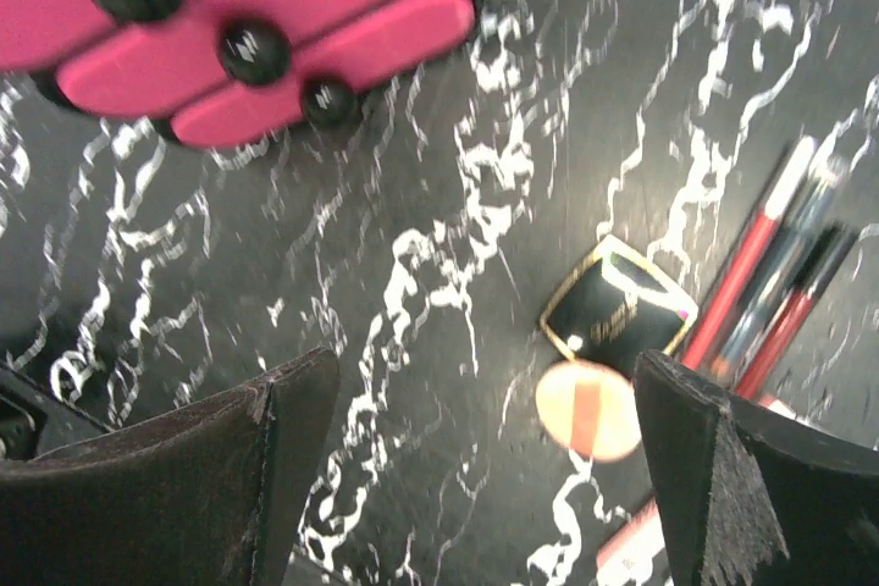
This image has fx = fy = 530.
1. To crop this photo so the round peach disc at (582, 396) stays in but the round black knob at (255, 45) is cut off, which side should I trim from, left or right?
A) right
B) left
B
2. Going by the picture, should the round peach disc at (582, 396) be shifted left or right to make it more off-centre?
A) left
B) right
B
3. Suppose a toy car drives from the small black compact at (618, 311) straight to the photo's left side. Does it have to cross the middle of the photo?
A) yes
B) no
A
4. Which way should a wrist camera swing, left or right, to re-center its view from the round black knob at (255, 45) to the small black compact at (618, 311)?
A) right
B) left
A
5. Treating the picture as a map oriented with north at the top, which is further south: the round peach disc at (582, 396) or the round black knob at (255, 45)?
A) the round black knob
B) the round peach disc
B
